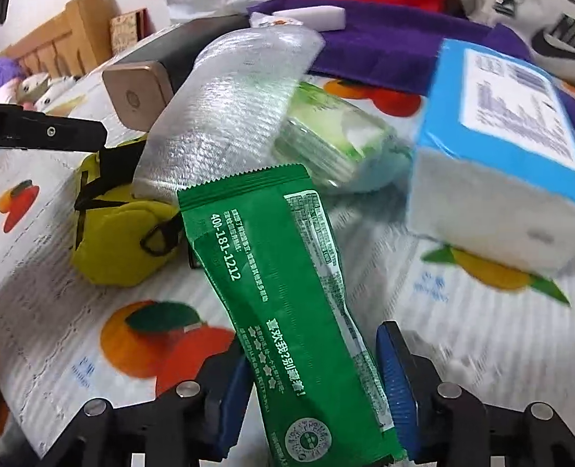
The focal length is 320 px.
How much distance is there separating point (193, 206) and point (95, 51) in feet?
3.428

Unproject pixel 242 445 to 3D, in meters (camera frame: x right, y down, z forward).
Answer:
(-0.019, 0.081, 0.104)

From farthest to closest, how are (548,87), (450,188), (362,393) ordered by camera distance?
1. (548,87)
2. (450,188)
3. (362,393)

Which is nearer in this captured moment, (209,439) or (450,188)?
(209,439)

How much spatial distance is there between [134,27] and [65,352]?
36.90 inches

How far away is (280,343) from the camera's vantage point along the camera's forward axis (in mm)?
98

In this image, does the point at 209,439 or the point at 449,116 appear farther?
the point at 449,116

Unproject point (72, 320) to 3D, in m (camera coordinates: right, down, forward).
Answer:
(-0.122, 0.046, 0.145)

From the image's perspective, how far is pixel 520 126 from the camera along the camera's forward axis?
11.5cm

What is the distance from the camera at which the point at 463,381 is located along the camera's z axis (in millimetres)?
106

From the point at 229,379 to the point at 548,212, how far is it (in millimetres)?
135

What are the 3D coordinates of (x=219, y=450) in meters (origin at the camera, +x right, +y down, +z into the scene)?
(-0.017, 0.050, 0.061)

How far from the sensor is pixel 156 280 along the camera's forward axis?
0.512 ft

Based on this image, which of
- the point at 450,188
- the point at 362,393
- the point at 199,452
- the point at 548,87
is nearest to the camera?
the point at 199,452

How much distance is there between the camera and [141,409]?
7.1 cm

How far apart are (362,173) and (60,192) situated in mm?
236

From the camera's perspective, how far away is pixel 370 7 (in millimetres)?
356

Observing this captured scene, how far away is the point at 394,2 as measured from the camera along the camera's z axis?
1.192 ft

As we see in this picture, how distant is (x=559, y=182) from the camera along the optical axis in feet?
0.310

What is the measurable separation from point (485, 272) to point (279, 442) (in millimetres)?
121

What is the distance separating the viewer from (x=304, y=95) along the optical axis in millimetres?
148

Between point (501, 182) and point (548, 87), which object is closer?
point (501, 182)

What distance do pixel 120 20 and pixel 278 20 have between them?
755 millimetres
